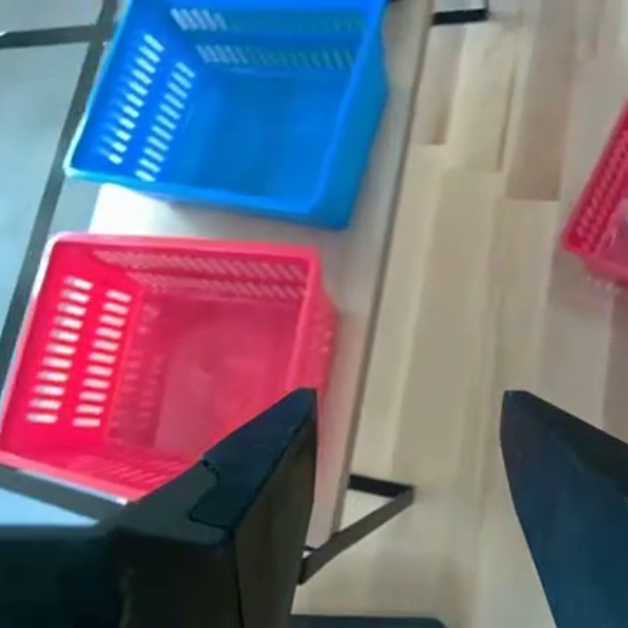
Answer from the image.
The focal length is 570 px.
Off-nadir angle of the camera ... 29°
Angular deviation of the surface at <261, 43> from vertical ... 9°
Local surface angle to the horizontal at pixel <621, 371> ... 0°
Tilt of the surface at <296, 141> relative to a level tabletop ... 1°
